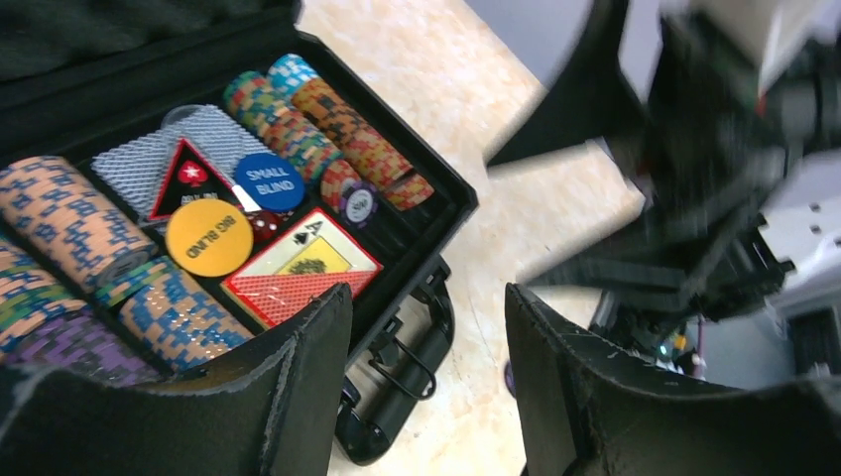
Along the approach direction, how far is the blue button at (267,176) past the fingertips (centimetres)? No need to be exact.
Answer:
15 centimeters
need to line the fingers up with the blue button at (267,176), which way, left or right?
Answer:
left
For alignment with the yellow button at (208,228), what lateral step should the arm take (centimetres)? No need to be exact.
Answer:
left: 13 centimeters
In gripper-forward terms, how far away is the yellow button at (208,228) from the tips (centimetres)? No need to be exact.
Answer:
9 centimeters
